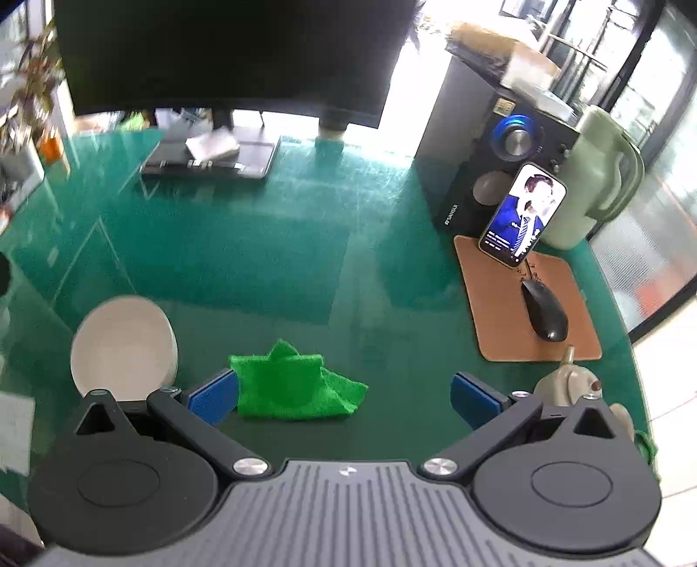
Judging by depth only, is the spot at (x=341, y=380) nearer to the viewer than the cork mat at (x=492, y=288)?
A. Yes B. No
A
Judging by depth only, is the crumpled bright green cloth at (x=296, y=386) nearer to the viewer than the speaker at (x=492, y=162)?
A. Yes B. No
A
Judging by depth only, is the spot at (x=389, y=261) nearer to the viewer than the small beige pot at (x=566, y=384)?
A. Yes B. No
B
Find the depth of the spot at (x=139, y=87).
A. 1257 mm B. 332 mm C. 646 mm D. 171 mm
B
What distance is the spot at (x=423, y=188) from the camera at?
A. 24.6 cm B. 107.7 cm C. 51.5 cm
C
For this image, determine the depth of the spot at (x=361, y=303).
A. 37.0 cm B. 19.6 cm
A
